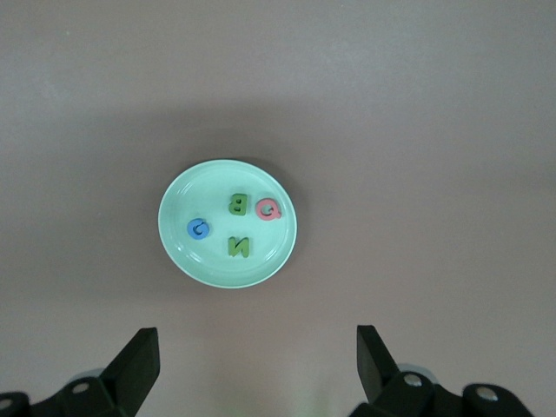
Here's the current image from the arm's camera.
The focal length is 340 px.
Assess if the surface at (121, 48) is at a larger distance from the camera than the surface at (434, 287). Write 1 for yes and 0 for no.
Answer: 0
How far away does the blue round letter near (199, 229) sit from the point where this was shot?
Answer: About 500 millimeters.
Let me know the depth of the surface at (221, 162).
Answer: About 450 millimeters.
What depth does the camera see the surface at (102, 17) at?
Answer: About 415 millimeters.
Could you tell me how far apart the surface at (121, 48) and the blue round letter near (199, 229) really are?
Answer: About 261 millimeters.
